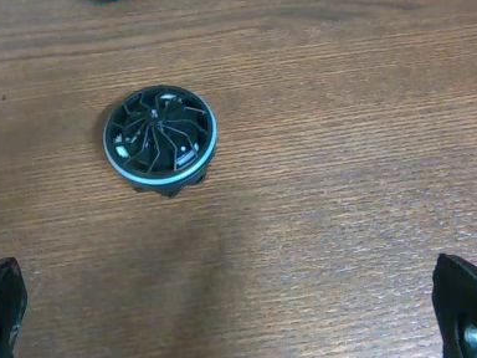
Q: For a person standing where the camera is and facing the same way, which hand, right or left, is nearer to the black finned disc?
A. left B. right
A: A
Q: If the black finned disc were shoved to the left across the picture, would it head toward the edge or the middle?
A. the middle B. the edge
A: B
